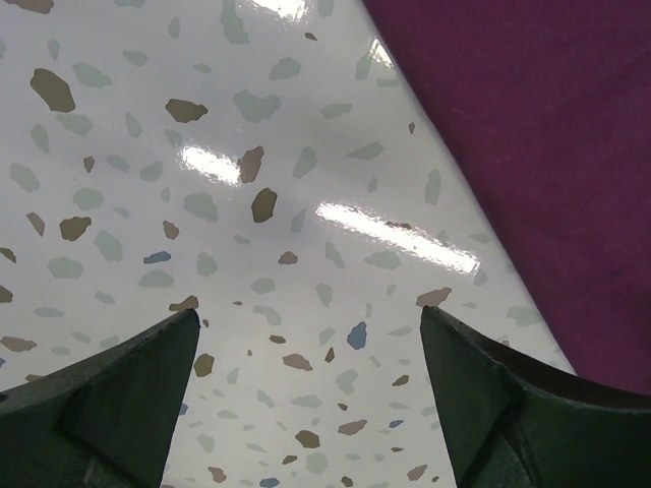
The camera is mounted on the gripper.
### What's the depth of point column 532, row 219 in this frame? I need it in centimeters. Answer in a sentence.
Point column 532, row 219 has a depth from the camera of 21.7 cm.

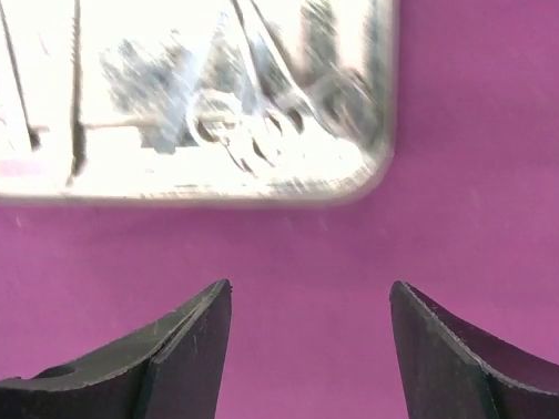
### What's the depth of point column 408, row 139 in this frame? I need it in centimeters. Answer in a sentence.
Point column 408, row 139 has a depth from the camera of 19.4 cm.

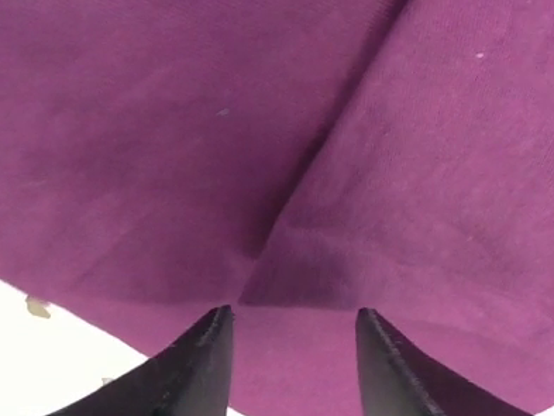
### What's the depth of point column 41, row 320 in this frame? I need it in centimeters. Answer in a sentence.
Point column 41, row 320 has a depth from the camera of 17.0 cm.

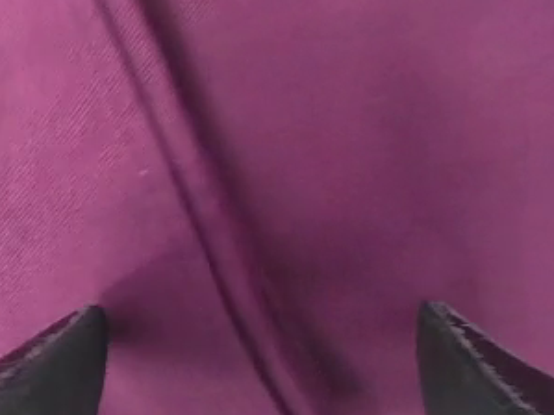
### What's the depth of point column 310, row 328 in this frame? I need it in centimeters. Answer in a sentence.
Point column 310, row 328 has a depth from the camera of 16.2 cm.

